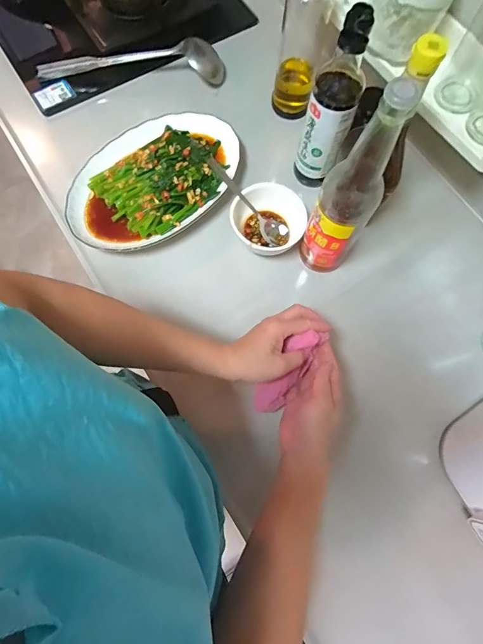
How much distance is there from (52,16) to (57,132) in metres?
0.656

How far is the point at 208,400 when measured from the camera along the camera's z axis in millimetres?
508

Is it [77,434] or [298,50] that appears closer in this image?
[77,434]

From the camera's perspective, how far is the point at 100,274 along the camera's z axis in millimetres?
541

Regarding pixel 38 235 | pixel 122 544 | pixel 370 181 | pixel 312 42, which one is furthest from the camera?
pixel 38 235

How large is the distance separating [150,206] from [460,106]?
456 mm

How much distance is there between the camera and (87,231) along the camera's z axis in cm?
54.5

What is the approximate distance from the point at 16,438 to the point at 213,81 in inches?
26.37

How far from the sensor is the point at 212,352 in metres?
0.393

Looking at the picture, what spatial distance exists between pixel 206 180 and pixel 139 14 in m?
0.405

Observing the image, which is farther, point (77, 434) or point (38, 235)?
point (38, 235)

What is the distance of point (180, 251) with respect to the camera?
561 mm

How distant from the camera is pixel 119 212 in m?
0.554

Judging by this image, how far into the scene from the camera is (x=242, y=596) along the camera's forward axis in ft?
1.049

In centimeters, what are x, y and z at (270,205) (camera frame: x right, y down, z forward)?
(4.5, -18.3, 56.1)

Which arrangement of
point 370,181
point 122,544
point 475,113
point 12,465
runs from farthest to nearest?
point 475,113 > point 370,181 > point 122,544 > point 12,465

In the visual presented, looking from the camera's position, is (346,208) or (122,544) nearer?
(122,544)

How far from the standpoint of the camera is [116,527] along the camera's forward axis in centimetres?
19.8

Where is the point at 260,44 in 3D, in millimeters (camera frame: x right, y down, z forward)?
(35, -512, 660)

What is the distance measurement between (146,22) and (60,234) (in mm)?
1034

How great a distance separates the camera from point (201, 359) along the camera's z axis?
390 millimetres

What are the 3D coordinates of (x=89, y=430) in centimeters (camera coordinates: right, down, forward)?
(-9.2, 6.6, 21.6)

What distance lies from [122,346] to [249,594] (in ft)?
0.850
